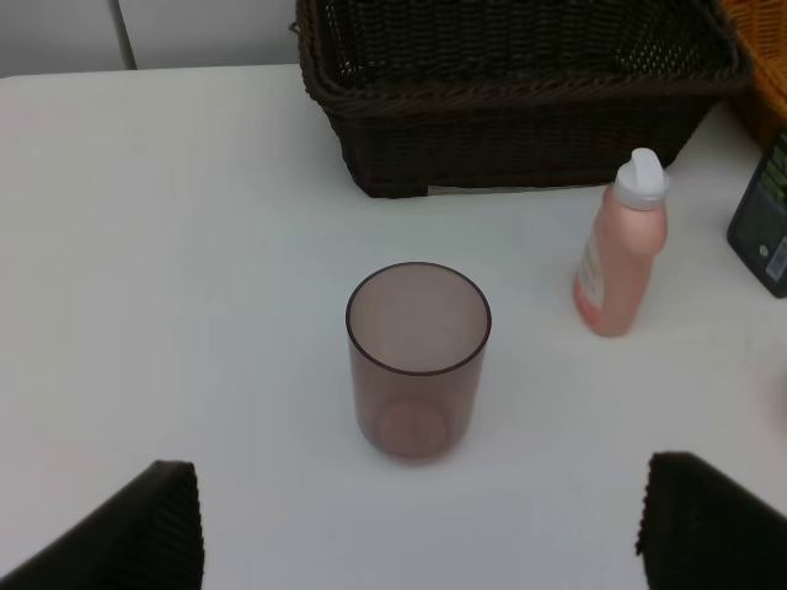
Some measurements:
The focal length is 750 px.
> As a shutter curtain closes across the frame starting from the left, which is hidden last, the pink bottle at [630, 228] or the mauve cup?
The pink bottle.
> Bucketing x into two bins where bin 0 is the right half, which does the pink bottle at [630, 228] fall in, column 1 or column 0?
Column 0.
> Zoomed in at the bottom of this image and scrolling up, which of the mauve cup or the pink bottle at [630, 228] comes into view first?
The mauve cup.
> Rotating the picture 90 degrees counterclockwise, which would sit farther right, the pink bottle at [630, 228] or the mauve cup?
The mauve cup.
